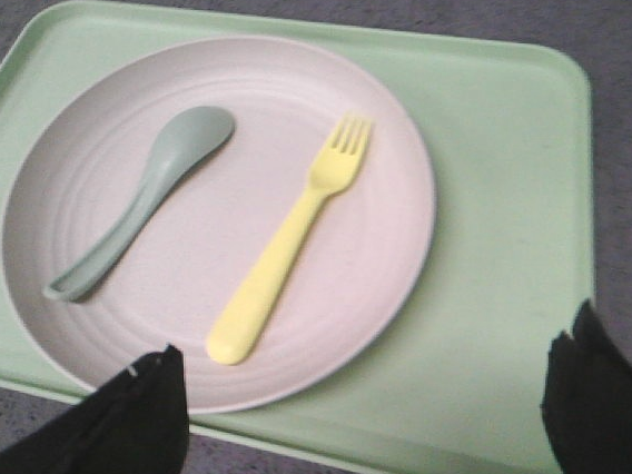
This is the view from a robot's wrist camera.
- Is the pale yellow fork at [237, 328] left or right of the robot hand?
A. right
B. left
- B.
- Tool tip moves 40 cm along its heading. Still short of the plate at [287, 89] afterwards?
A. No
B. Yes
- A.
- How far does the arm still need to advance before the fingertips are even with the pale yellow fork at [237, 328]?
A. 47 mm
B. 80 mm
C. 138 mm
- C.
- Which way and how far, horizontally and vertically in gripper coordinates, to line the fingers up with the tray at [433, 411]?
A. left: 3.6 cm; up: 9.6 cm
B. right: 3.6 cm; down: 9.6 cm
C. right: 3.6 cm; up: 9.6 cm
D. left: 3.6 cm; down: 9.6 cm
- B.
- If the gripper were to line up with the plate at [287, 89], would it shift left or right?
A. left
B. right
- A.
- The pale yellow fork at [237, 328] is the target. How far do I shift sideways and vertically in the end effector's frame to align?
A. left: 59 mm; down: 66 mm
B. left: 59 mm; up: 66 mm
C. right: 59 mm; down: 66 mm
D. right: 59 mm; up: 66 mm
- A.
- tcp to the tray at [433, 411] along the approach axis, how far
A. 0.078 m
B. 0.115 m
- B.
